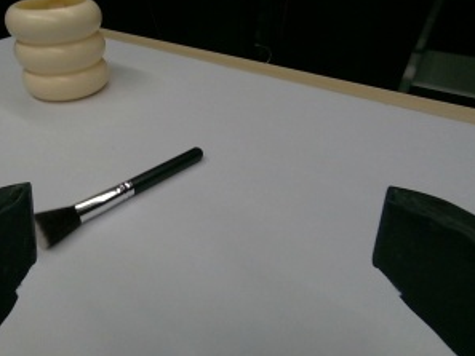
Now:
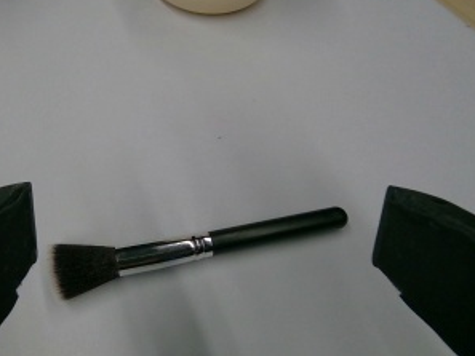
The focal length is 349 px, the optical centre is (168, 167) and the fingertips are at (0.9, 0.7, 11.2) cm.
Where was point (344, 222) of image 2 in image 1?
[201, 154]
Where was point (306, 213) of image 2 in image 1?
[179, 155]
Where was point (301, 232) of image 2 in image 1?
[179, 165]
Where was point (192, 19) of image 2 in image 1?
[63, 105]
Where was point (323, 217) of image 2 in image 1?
[189, 154]
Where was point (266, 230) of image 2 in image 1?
[160, 169]
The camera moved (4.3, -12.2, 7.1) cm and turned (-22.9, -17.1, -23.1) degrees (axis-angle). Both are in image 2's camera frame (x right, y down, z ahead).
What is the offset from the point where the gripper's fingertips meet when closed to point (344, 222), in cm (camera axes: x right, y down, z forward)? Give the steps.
Match in image 1: (201, 154)
Lens distortion: small
Corrected for the turn = (201, 154) rotated by (22.9, 17.1, 23.1) degrees = (354, 41)
Parallax in y = 41 - 222 = -181 px
Pixels from centre = 41 - 167 = -126 px
Depth = (focal length · move down - pixels from centre · move ahead) / parallax = (349 · (-12.2) - (-126) · 7.1) / (-181) = (-4257.8 - (-894.6)) / (-181) = -3363.2 / (-181) = 18.6 cm
Right of the camera = (x - centre x) · depth / focal length = (344 - 168) · 18.6 / 349 = 9.4 cm
Down from the camera = (y - centre y) · depth / focal length = (222 - 167) · 18.6 / 349 = 2.9 cm
From the fingertips = (right, down, depth) - fingertips = (9.4, 2.9, 18.6) - (0.9, 0.7, 11.2) = (8.5, 2.2, 7.4) cm
Would the fingertips close on that exact spot? no
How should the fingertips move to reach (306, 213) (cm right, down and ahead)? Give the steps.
Match in image 1: (179, 155)
Lens distortion: small
Corrected for the turn = (179, 155) rotated by (22.9, 17.1, 23.1) degrees = (329, 33)
Parallax in y = 33 - 213 = -180 px
Pixels from centre = 33 - 167 = -134 px
Depth = (focal length · move down - pixels from centre · move ahead) / parallax = (349 · (-12.2) - (-134) · 7.1) / (-180) = (-4257.8 - (-951.4)) / (-180) = -3306.4 / (-180) = 18.4 cm
Right of the camera = (x - centre x) · depth / focal length = (306 - 168) · 18.4 / 349 = 7.3 cm
Down from the camera = (y - centre y) · depth / focal length = (213 - 167) · 18.4 / 349 = 2.4 cm
From the fingertips = (right, down, depth) - fingertips = (7.3, 2.4, 18.4) - (0.9, 0.7, 11.2) = (6.4, 1.7, 7.2) cm
Would the fingertips close on that exact spot? no
